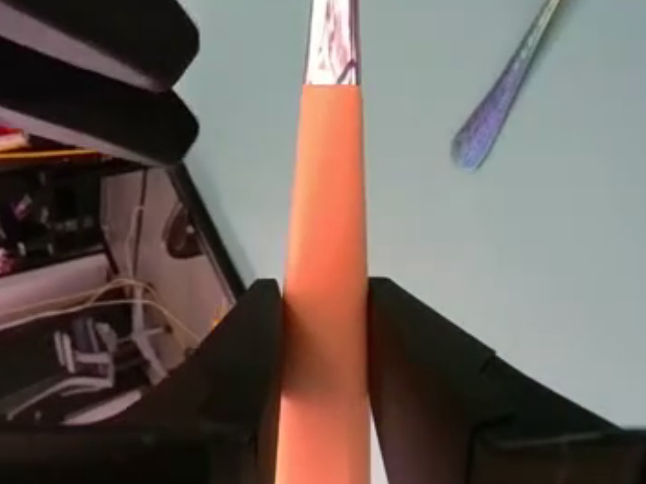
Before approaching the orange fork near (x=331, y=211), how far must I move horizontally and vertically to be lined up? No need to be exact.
0 centimeters right; 2 centimeters up
